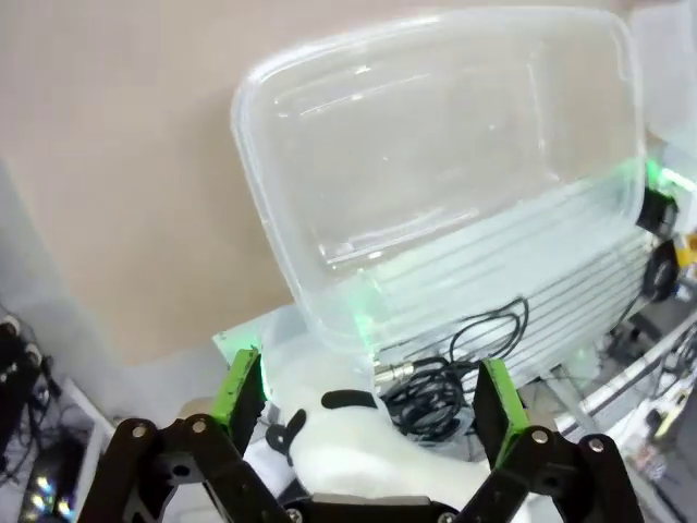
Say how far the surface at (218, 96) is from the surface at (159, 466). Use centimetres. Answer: 27.0 cm
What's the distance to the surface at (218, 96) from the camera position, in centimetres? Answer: 27.6 cm
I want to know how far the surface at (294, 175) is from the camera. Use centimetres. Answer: 32.0 cm
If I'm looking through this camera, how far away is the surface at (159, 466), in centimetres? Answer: 8.8 cm
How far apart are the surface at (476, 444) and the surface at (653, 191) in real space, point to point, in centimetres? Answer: 59.9 cm
